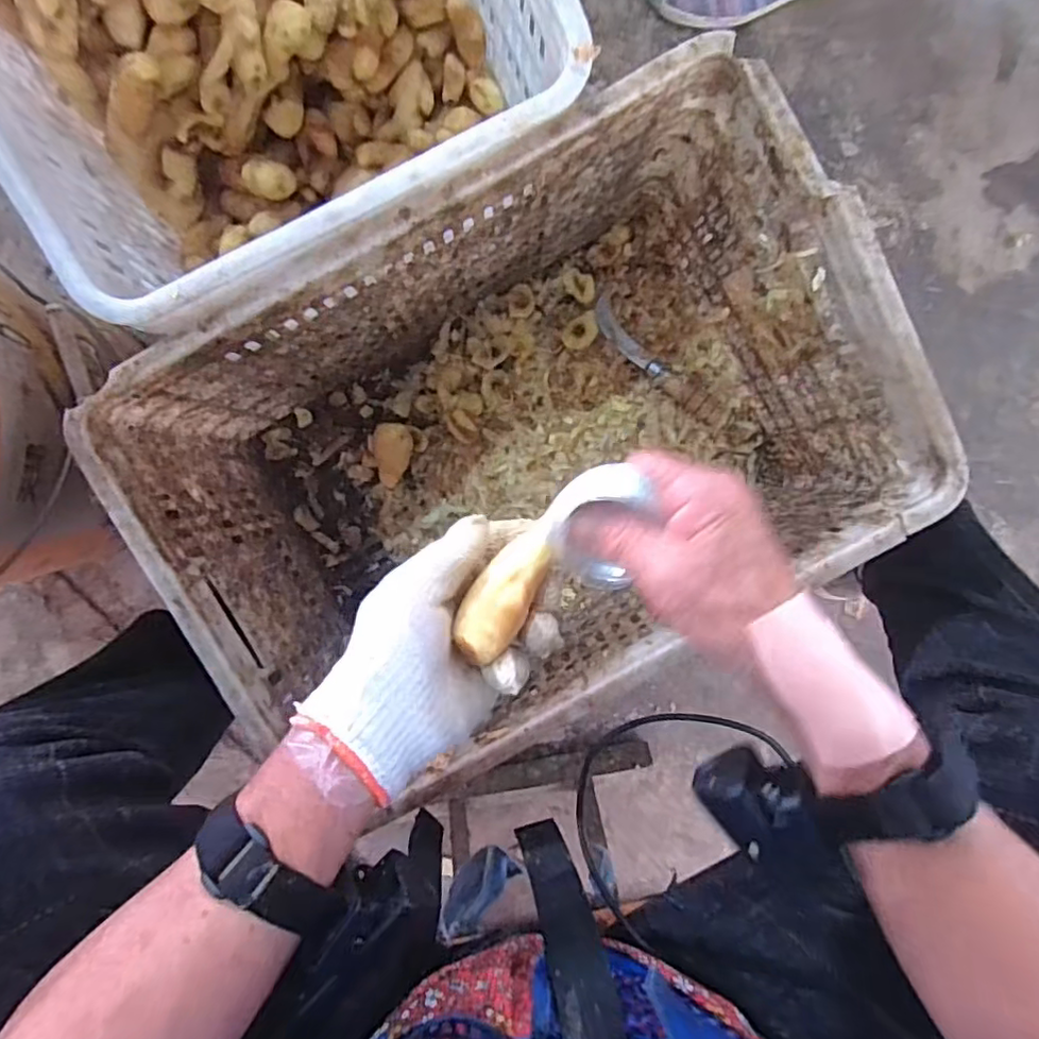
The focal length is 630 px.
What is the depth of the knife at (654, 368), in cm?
64.1
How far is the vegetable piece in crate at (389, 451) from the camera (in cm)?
65.3
